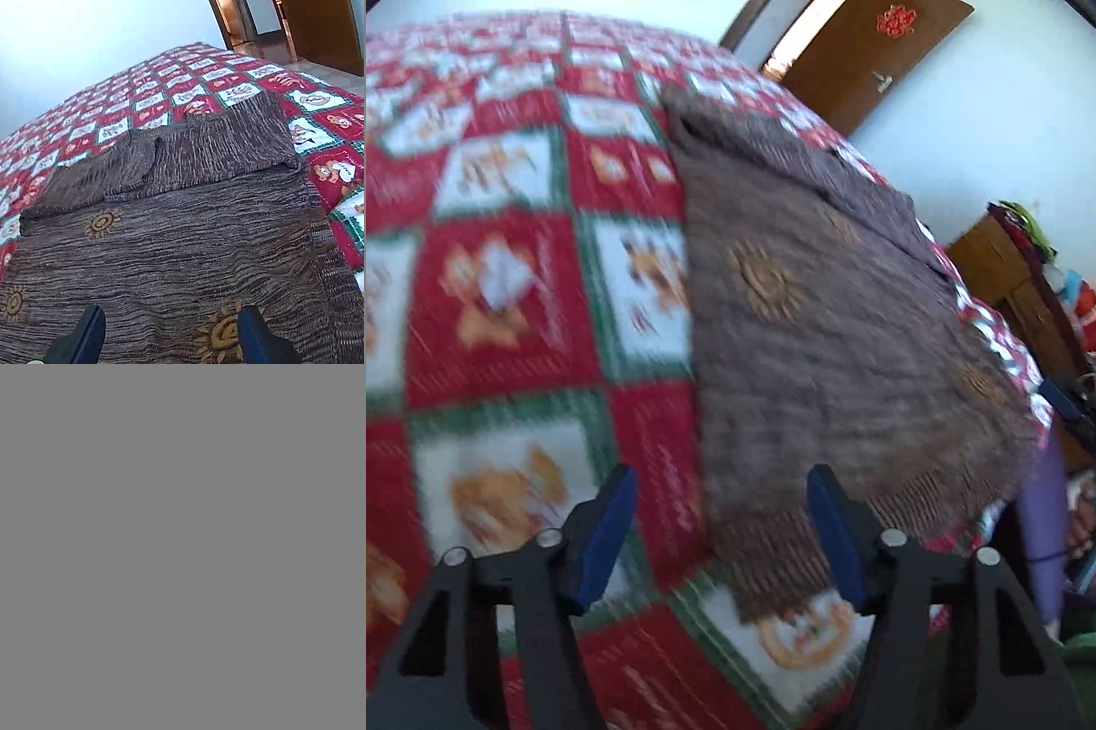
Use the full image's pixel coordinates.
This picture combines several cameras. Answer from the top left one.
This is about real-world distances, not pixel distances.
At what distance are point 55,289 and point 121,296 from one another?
0.096m

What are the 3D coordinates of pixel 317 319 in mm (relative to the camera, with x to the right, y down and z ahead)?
(80, 76, 141)

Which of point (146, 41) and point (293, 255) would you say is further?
point (146, 41)

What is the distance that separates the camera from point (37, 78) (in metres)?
2.146

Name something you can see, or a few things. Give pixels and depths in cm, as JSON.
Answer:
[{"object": "brown knit sweater", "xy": [166, 250], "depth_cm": 27.2}]

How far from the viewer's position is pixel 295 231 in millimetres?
223

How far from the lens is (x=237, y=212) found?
0.919 ft

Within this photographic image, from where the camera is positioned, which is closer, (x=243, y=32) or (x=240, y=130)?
(x=240, y=130)

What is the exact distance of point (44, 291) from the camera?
28.9 centimetres

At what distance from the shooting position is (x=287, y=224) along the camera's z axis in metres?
0.239

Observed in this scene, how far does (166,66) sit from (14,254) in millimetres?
875

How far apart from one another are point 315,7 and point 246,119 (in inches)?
94.34

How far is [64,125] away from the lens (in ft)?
3.086

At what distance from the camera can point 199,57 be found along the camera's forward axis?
3.213 ft

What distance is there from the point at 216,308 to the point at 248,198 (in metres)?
0.124

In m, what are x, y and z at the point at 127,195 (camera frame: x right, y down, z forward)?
(-0.069, 0.017, 0.365)

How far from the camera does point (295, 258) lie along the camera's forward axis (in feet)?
0.649

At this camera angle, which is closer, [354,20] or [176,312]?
[176,312]
